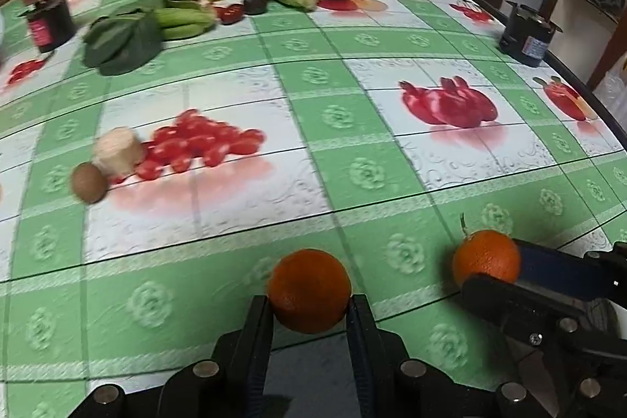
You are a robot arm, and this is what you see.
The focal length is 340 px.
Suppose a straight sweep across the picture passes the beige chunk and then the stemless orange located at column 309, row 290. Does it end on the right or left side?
Right.
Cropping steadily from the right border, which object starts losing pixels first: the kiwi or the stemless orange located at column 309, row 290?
The stemless orange.
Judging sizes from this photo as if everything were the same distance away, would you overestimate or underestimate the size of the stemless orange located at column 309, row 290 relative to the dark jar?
Overestimate.
